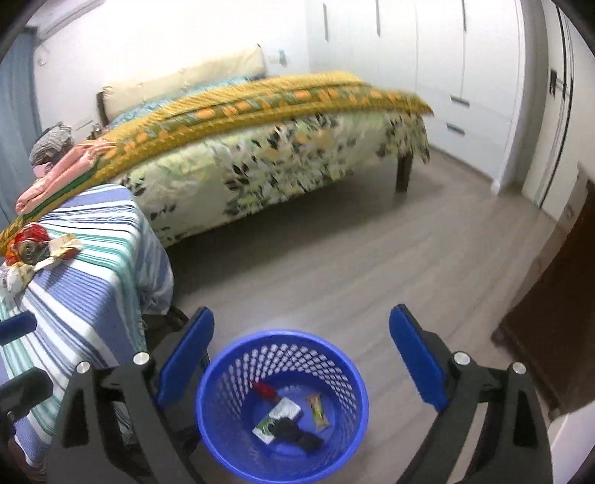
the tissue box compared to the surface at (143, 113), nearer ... Not visible.
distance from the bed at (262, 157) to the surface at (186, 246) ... 51.0 cm.
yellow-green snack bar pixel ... (318, 408)
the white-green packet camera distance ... 40.8 cm.
